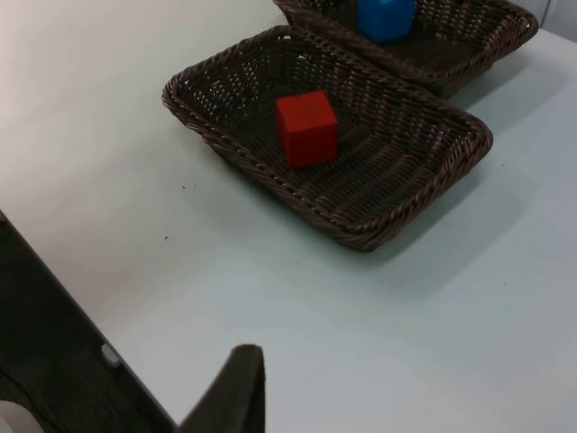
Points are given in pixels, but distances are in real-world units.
need distance the spot at pixel (x=113, y=409) to the spot at pixel (x=535, y=21)
=> ~107.4cm
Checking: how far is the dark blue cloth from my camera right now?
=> Dark blue cloth not visible
I wonder if the red cube is further away from the camera than the spot at pixel (x=59, y=130). (yes/no)
=> No
